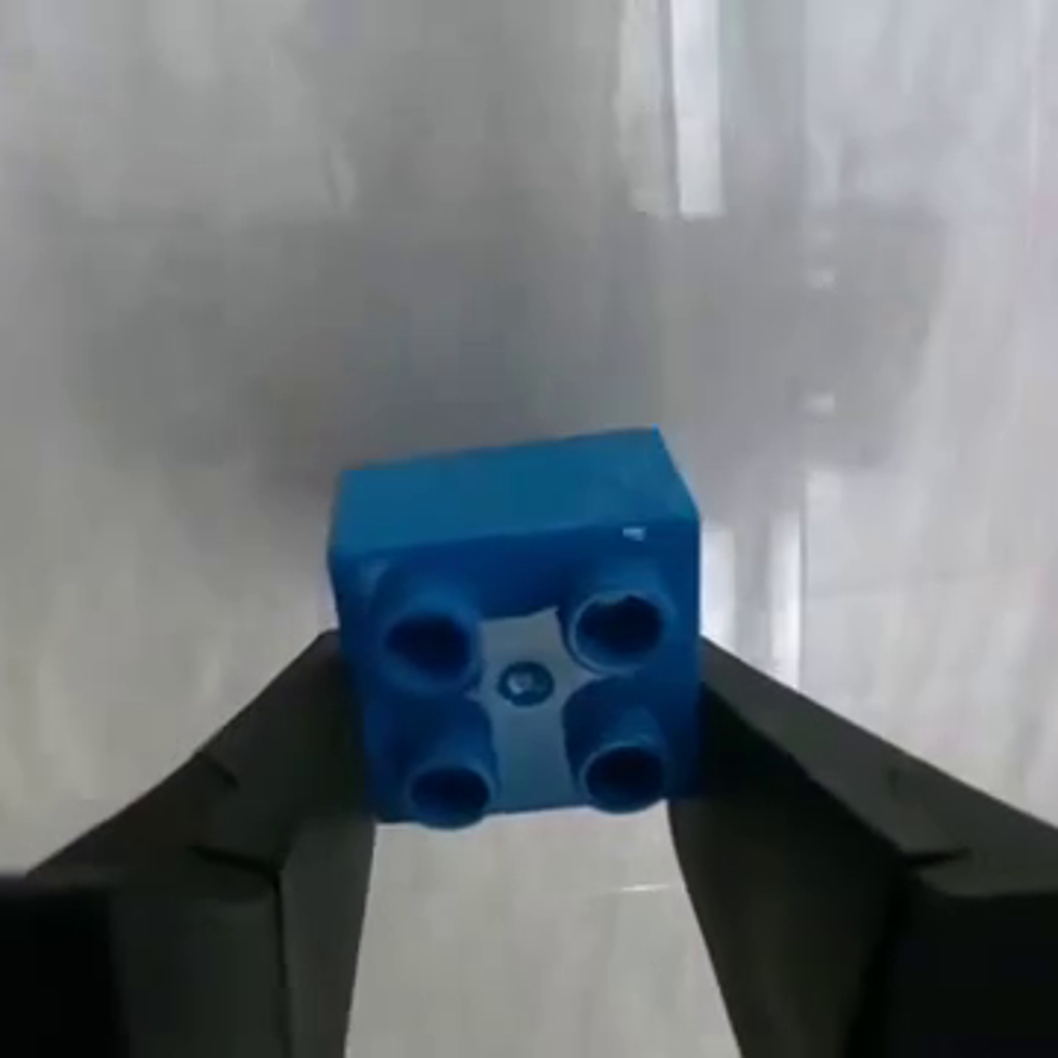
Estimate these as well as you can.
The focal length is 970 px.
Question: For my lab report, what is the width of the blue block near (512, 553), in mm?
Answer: 31mm.

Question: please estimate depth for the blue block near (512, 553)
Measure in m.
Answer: 0.081m.

